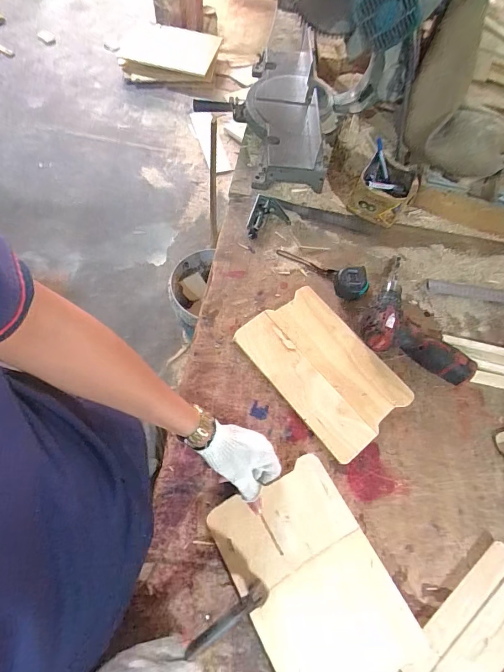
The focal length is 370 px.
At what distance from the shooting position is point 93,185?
67.35 inches

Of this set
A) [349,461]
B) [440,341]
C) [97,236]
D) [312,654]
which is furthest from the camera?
[97,236]

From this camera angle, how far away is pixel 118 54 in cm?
195.1

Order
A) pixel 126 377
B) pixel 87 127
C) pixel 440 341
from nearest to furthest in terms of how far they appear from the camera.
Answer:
pixel 126 377 → pixel 440 341 → pixel 87 127

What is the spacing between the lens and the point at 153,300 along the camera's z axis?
1.487m

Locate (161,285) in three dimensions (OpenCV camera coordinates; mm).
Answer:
(-371, -206, 1492)

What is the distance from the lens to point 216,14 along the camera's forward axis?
5.845 feet

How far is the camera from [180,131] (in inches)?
68.91

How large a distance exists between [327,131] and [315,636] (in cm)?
89.7

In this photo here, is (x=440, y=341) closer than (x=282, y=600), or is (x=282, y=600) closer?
(x=282, y=600)

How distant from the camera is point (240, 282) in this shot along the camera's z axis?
2.316 feet

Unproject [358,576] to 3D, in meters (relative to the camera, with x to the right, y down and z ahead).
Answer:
(0.144, 0.325, 0.495)

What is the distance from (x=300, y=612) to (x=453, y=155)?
84.9cm

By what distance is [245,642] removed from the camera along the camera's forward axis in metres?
0.475

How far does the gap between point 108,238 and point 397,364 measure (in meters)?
1.385

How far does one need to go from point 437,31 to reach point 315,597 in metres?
0.950

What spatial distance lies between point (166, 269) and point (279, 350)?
0.984 metres

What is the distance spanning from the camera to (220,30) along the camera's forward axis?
6.179 feet

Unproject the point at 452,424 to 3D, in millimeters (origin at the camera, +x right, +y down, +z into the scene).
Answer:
(338, 148, 616)

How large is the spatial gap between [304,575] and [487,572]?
26.5 cm

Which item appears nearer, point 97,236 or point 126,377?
point 126,377

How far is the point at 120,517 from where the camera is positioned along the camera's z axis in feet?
1.234
